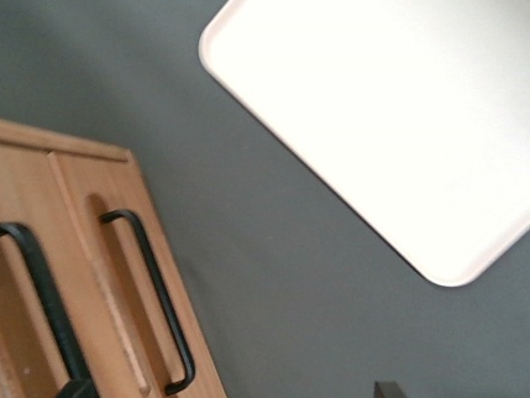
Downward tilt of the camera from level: 80°
